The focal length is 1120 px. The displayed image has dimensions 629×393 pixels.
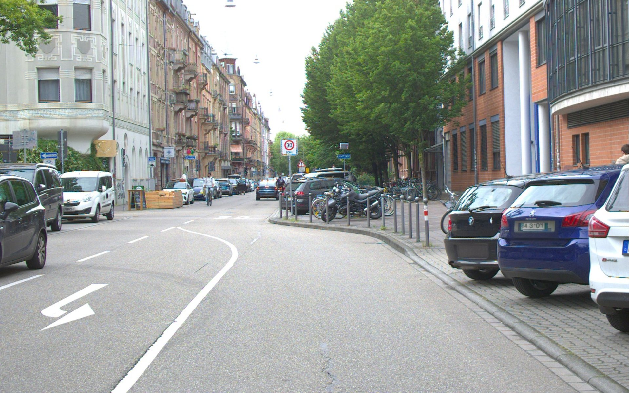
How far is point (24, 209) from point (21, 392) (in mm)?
10032

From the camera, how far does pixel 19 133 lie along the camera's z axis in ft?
156

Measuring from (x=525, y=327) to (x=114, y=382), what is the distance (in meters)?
4.37

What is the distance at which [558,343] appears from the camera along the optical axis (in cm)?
972

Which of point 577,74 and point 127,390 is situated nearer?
point 127,390

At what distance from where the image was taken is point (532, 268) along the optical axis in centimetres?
1190

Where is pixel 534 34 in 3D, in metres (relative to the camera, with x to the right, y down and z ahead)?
(9.20, -6.48, 46.44)

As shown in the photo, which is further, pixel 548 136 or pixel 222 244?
pixel 548 136

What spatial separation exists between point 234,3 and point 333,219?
554 inches

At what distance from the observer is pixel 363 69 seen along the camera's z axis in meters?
51.5

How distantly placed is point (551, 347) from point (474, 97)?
138 feet

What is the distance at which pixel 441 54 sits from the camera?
5023 centimetres

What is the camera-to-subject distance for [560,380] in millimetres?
8192

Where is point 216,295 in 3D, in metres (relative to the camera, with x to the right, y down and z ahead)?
(-1.22, 1.30, 14.27)

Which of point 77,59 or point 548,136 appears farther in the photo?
point 77,59

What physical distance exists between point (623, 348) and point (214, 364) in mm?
3398

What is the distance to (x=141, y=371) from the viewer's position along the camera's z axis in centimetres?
866

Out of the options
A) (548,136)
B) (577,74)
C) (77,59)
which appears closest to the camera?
(577,74)

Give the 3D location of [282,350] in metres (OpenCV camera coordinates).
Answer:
(-0.26, 1.37, 9.80)

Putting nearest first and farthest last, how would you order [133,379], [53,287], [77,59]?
[133,379]
[53,287]
[77,59]

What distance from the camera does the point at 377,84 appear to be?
5364 cm

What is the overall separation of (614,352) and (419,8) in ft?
144

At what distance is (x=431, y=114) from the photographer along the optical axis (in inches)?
1990
